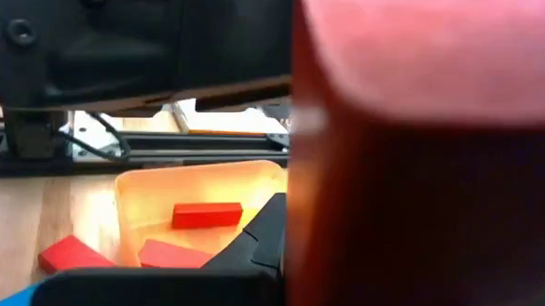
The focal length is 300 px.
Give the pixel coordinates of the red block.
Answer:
[414, 153]

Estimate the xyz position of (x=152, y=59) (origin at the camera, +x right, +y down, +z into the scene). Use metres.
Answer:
(-0.028, -0.022, 0.069)

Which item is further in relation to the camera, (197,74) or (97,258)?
(97,258)

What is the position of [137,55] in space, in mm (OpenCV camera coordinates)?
(-31, -23, 70)

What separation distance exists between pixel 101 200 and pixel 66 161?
0.06 metres

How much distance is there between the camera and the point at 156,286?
34mm

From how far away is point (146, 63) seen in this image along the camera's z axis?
0.228ft

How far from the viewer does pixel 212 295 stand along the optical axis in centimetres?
3.4

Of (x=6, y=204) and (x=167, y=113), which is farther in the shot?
(x=167, y=113)

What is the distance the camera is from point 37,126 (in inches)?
12.22

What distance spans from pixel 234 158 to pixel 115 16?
401 millimetres

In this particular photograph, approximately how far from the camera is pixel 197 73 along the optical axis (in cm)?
6.7

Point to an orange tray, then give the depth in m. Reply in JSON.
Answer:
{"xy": [199, 185], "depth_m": 0.336}

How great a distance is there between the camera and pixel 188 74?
2.66 inches

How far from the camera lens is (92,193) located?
1.094 feet

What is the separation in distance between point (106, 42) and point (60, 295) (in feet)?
0.20

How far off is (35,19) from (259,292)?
76 millimetres

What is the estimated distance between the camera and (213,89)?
0.07 m
